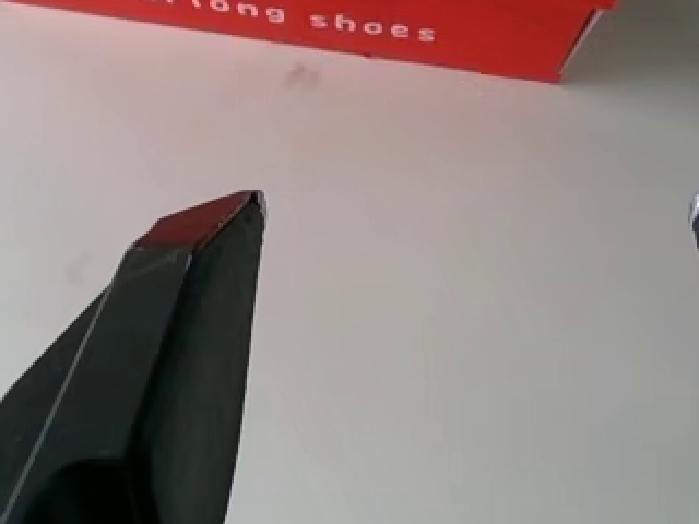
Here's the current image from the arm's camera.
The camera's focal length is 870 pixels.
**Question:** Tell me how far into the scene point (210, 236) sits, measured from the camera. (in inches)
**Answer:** About 3.3 in.

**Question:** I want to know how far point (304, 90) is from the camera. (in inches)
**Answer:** About 10.1 in.

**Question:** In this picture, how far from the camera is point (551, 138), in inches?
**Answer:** About 10.2 in.

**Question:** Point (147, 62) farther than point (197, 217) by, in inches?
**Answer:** About 6.4 in.

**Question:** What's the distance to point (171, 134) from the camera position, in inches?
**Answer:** About 9.9 in.

